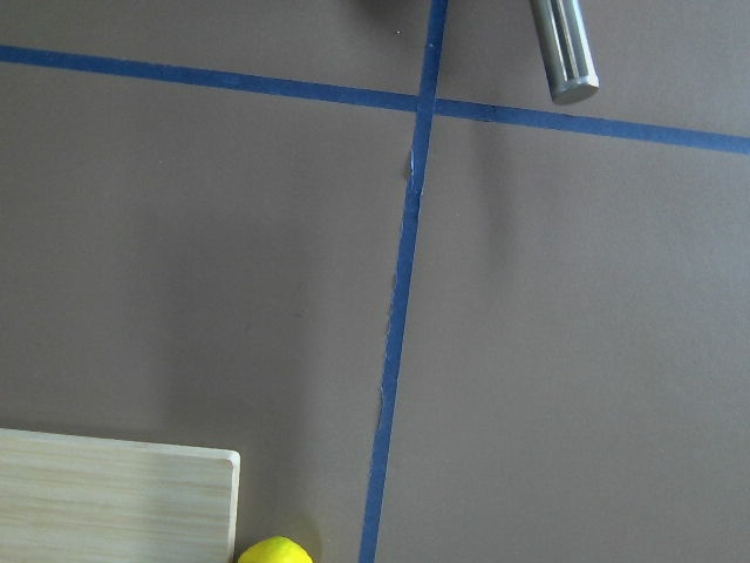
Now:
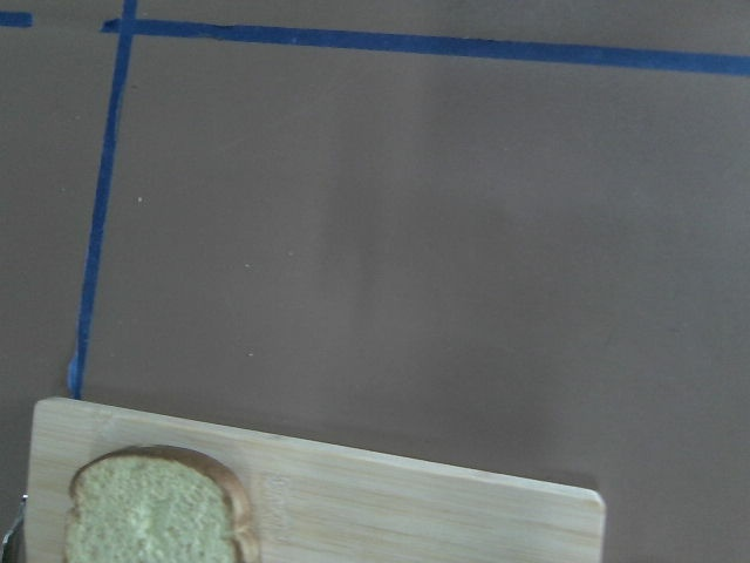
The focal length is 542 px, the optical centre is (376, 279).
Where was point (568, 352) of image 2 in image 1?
[212, 338]
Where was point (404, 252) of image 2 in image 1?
[70, 255]
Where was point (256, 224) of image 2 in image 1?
out of view
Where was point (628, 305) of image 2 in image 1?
[258, 297]
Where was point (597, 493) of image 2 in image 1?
[234, 451]
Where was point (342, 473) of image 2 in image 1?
[13, 454]
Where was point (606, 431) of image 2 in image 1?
[243, 401]
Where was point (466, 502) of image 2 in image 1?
[123, 470]
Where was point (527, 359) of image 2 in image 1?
[179, 346]
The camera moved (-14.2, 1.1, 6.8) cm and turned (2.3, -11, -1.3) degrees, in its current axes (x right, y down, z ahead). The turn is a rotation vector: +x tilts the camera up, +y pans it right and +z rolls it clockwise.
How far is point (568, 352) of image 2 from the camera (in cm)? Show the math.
Match in image 1: (212, 338)
Lens distortion: small
Without the rotation = (212, 338) rotated by (-2.3, 11, 1.3) degrees = (319, 355)
Disparity in x = 319 - 568 = -249 px
Pixels from centre = 319 - 376 = -57 px
Depth = (focal length × move right - pixels from centre × move ahead) / disparity = (542 × (-14.2) - (-57) × 6.8) / (-249) = (-7696.4 - (-387.6)) / (-249) = -7308.8 / (-249) = 29.4 cm
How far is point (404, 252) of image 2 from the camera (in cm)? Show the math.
Match in image 1: (70, 255)
Lens distortion: small
Without the rotation = (70, 255) rotated by (-2.3, 11, 1.3) degrees = (196, 273)
Disparity in x = 196 - 404 = -208 px
Pixels from centre = 196 - 376 = -180 px
Depth = (focal length × move right - pixels from centre × move ahead) / disparity = (542 × (-14.2) - (-180) × 6.8) / (-208) = (-7696.4 - (-1224)) / (-208) = -6472.4 / (-208) = 31.1 cm
